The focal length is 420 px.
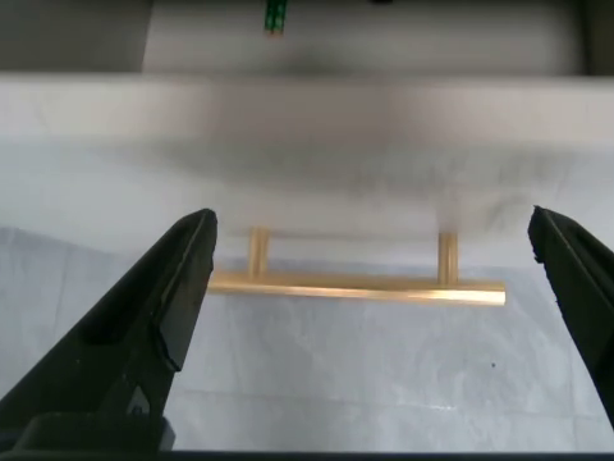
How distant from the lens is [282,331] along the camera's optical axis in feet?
2.248

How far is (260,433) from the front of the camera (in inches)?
26.59

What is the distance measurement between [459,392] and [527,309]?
16.4cm

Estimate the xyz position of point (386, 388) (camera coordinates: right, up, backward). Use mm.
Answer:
(124, -245, -640)

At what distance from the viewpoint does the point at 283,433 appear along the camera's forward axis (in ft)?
2.187

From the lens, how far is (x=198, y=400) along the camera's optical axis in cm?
69.8

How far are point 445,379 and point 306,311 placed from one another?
0.240 m

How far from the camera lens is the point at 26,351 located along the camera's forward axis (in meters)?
0.762

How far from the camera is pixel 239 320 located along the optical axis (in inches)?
27.71

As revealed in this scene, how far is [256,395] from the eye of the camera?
2.234ft

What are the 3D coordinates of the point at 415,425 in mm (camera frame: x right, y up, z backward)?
(166, -299, -628)

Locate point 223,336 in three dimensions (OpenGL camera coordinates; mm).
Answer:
(-136, -174, -704)

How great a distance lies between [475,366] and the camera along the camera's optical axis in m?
0.617

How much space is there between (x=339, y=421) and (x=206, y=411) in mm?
217

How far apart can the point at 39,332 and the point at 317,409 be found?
50.1 cm

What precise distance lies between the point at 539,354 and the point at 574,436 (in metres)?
0.130

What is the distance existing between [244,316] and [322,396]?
179mm

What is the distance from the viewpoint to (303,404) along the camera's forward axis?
66.3 cm
